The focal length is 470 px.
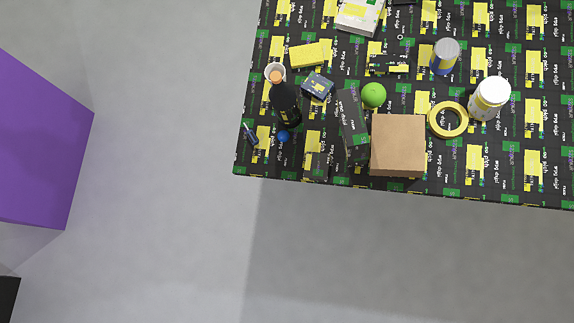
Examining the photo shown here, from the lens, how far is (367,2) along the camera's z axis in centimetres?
153.4

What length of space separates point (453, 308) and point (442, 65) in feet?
3.444

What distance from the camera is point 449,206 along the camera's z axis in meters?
2.038

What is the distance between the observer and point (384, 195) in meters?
2.086

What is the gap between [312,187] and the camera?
213.9cm

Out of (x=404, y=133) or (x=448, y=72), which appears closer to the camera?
(x=404, y=133)

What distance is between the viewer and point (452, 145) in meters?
1.408

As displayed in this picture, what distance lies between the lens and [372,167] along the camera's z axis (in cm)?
134.2

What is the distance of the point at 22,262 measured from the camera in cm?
222.9

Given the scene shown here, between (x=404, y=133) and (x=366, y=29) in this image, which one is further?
(x=366, y=29)

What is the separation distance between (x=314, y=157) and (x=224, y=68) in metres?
1.107

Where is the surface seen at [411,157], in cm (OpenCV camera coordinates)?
(35.2, -1.2, 133.4)

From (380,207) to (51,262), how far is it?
1.544m

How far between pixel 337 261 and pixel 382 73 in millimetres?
900

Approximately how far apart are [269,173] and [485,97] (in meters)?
0.656

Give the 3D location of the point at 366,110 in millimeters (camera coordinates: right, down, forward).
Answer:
(249, -159, 1473)

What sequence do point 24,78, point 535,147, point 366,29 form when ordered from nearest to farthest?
point 535,147 < point 366,29 < point 24,78

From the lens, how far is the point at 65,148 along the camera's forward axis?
7.148 feet

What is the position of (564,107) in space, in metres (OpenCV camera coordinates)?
(0.820, -0.158, 1.394)

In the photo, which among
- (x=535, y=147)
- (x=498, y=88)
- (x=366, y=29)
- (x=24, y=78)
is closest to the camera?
(x=498, y=88)

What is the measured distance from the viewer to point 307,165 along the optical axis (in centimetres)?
142.4

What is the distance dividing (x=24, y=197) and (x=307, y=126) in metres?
1.266

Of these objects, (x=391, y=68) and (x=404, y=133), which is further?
(x=391, y=68)
